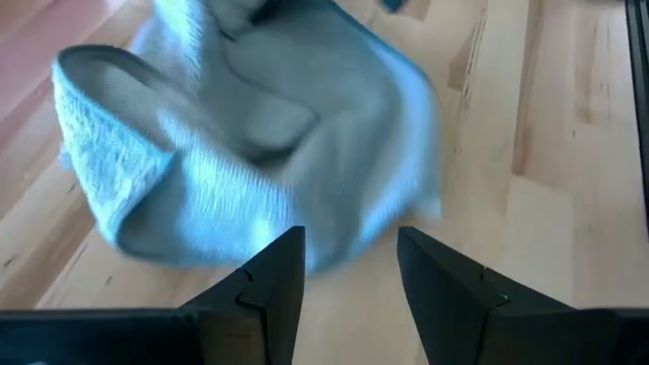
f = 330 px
<question>How should the TCP move, along its own three axes, to reach the rumpled grey towel located at x=255, y=133? Reply in plain English.</question>
<answer>The fingertips will meet the rumpled grey towel located at x=255, y=133 after a gripper-frame move of 55 mm left, 17 mm up and 103 mm forward.</answer>
